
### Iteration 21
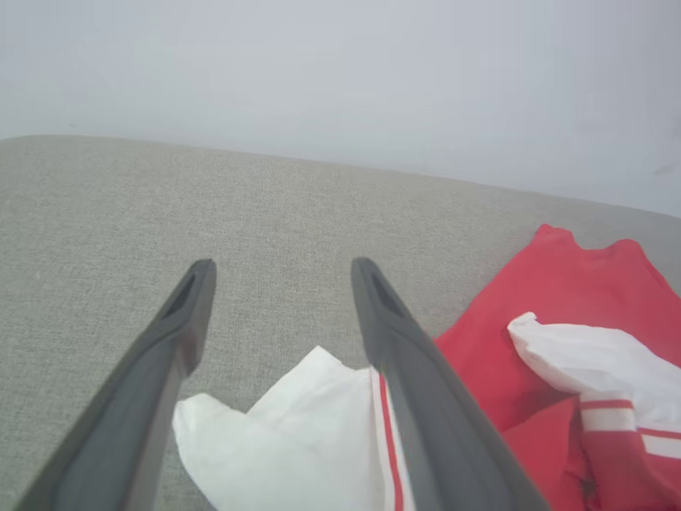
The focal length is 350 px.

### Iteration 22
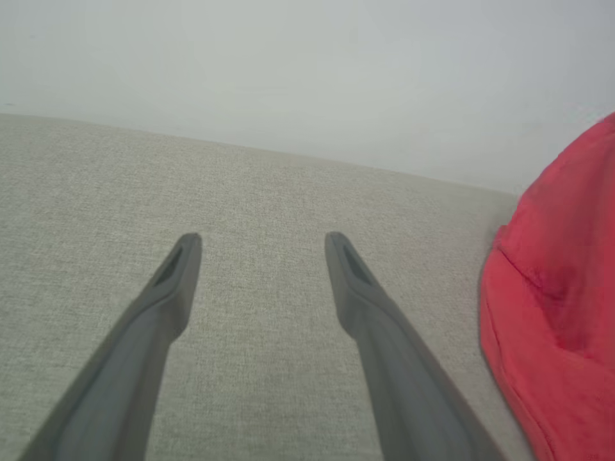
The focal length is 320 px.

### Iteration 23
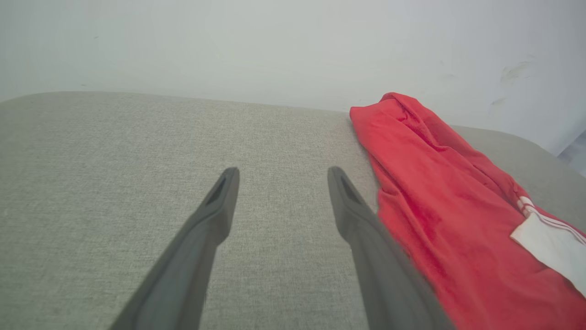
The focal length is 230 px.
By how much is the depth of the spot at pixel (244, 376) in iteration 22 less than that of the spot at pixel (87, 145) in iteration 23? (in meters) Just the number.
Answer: 0.085
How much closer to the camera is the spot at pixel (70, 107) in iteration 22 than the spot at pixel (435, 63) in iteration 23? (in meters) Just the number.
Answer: 0.100
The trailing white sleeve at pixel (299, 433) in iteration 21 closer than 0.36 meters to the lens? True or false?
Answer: True
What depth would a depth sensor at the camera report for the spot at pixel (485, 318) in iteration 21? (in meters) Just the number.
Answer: 0.269
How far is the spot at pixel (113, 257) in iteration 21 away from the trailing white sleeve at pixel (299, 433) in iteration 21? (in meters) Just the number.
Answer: 0.189
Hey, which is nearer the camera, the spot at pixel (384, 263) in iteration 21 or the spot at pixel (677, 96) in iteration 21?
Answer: spot at pixel (384, 263) in iteration 21
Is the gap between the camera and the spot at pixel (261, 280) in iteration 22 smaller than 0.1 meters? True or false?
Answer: False
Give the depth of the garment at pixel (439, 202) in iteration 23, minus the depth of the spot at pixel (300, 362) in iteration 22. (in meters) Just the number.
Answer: 0.045
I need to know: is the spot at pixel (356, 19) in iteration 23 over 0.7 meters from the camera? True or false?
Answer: False
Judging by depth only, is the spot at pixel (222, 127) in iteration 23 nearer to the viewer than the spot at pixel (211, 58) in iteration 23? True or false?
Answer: True
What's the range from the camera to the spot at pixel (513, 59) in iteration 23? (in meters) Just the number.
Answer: 0.567
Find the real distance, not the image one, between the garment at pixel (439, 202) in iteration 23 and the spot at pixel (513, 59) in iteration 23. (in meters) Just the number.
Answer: 0.645
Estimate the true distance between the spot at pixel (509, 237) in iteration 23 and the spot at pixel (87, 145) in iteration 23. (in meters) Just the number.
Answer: 0.461
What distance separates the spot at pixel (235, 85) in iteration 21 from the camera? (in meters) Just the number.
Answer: 0.527
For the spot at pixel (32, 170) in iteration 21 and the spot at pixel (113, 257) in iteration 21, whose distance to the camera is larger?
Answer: spot at pixel (32, 170) in iteration 21
